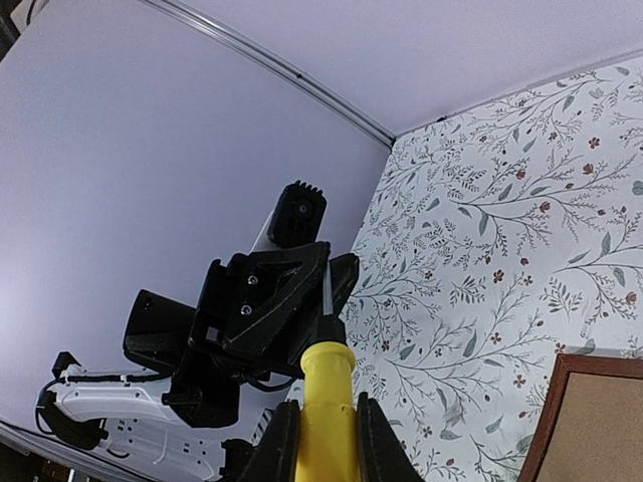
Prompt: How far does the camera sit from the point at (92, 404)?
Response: 30.1 centimeters

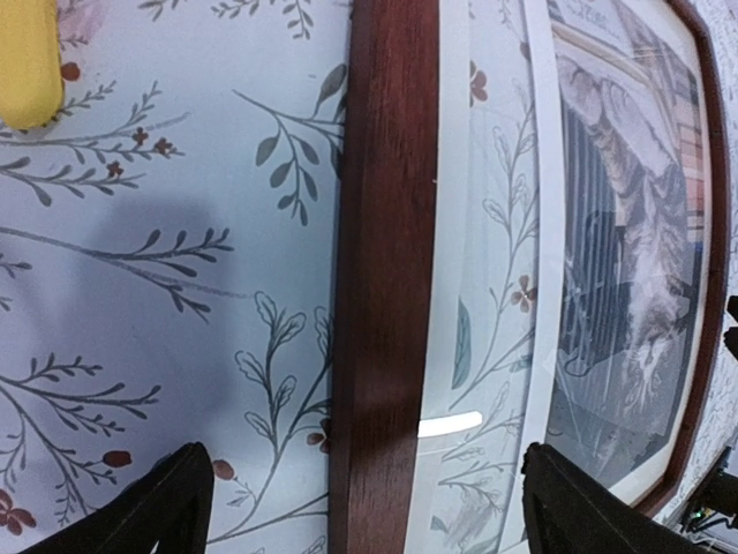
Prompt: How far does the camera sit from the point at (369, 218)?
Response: 9.9 centimeters

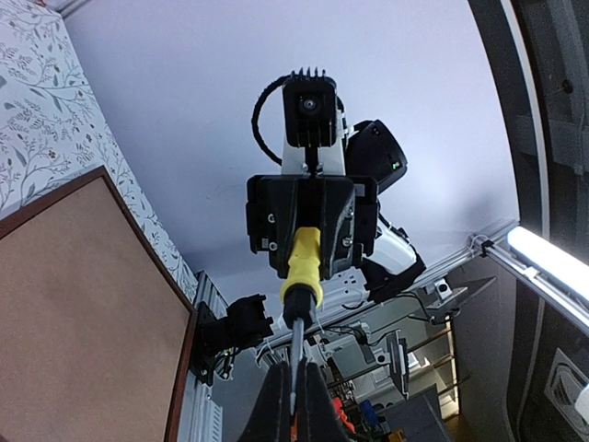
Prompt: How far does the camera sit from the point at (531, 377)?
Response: 267.2 centimeters

